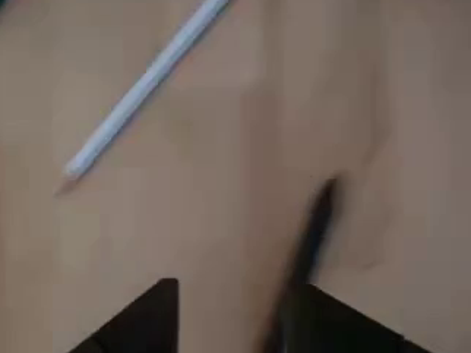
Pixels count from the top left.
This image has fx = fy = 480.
Gripper direction (vertical, image) to get closer to the whitish pencil located at (x=163, y=65): up.
If the robot picked up the pen located at (x=310, y=239), it would carry it to the whitish pencil located at (x=163, y=65) by moving it to the left in the frame.
Vertical direction of the whitish pencil located at (x=163, y=65) from the pen located at (x=310, y=239) in the frame: up
